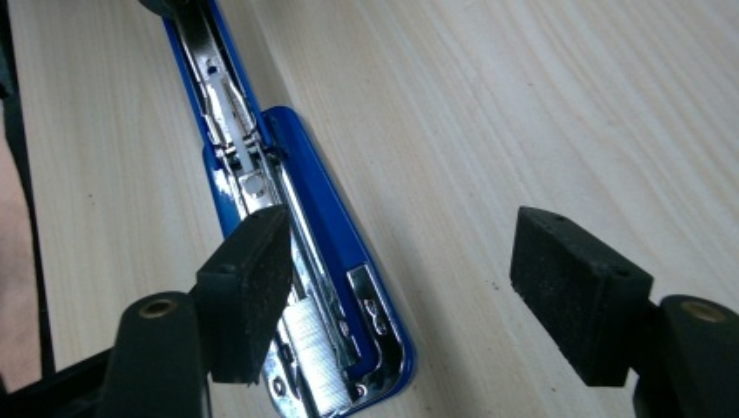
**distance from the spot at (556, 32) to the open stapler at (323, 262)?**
About 15.4 cm, straight-line.

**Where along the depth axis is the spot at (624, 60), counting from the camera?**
It's 17.2 cm away.

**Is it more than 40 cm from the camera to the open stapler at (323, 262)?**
No.

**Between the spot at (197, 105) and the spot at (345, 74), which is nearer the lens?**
The spot at (197, 105), it seems.

